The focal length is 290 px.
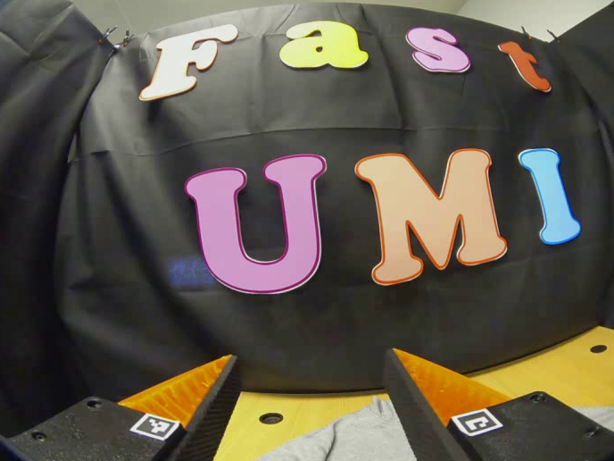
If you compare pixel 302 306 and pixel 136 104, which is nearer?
pixel 302 306

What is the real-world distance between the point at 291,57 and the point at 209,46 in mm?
295

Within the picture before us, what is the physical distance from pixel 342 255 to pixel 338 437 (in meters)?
0.420

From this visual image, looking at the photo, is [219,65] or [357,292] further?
[219,65]

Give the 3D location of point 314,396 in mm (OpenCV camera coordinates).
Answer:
(17, 463, 595)

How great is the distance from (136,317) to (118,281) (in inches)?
4.25

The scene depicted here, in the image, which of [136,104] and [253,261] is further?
[136,104]

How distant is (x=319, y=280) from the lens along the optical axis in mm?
578

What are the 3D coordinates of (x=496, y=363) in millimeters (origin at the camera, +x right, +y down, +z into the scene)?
(466, 373, 518)

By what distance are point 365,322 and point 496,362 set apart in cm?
37.3

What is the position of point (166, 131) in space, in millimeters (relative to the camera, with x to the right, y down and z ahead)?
(-368, -292, 642)

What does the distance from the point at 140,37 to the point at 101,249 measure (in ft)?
3.083

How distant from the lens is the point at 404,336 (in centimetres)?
58.3

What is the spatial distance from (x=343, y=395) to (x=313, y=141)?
68.3cm

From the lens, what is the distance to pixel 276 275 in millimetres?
575

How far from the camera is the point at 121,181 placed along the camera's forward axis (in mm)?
614

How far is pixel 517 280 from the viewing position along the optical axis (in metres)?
0.539

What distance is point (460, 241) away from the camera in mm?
573

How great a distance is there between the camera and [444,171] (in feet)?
1.952

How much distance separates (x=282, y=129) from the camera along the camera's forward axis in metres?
0.614

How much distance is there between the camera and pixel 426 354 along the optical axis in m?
0.573
